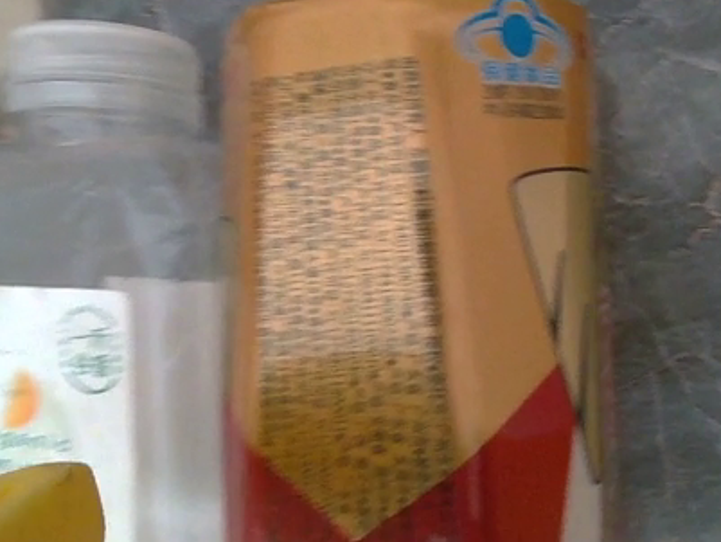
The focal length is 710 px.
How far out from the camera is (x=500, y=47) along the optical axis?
0.10m

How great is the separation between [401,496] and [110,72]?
0.11 meters

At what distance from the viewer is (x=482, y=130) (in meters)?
0.10

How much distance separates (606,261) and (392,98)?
0.225ft

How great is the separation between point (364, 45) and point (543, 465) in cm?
6.6

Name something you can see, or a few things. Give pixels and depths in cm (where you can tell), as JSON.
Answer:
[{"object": "square clear bottle", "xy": [58, 344]}, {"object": "gold-and-red-labelled bottle", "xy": [409, 326], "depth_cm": 9.8}]

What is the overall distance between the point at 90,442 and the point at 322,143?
77 mm

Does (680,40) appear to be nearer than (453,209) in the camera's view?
No

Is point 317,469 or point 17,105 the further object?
point 17,105

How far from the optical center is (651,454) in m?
0.14

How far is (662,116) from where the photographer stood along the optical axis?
0.14 m

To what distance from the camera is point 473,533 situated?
96mm

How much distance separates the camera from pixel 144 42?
0.498 feet

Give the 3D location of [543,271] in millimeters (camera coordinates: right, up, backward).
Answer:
(27, 0, -100)

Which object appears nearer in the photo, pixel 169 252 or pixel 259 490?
pixel 259 490

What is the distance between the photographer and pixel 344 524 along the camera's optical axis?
102mm

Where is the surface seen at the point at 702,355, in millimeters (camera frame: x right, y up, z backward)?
(69, -17, -137)

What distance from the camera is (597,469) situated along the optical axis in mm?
107
